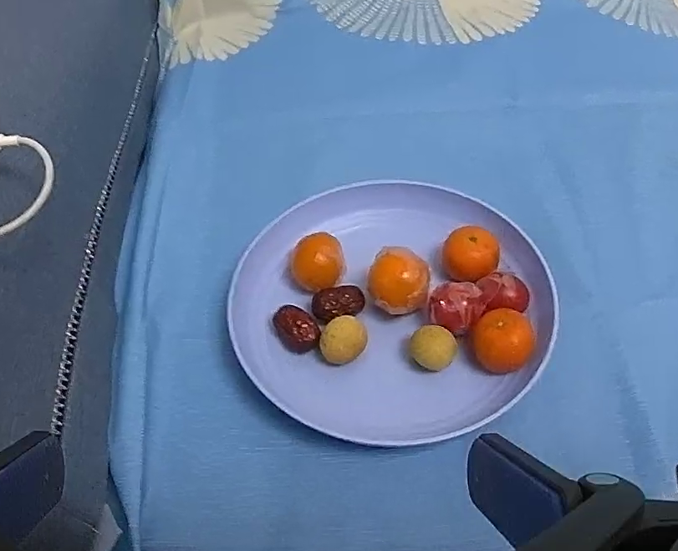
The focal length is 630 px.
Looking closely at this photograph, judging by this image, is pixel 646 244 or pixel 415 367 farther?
pixel 646 244

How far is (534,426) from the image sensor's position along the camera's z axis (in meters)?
0.34

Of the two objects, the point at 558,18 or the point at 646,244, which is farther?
the point at 558,18

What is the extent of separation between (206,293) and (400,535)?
0.663ft

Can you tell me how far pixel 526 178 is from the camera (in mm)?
469

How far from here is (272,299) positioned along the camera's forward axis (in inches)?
15.59

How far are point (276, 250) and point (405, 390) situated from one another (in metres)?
0.13

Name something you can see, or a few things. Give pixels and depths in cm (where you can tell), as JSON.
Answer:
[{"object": "lilac plate", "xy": [389, 407], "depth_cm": 34.8}, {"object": "white charging cable", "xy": [2, 231]}]

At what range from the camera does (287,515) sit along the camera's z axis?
0.31 meters

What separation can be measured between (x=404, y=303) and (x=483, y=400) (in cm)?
7.5

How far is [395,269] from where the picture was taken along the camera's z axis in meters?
0.37

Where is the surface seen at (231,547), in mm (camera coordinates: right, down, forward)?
(-54, 142, 299)

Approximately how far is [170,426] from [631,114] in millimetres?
465

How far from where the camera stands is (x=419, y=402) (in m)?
0.35

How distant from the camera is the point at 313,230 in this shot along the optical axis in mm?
427

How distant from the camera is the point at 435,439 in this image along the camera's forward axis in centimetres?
31.8

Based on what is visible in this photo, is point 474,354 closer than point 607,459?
No

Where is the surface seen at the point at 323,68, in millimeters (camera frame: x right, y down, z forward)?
(-12, -202, 584)
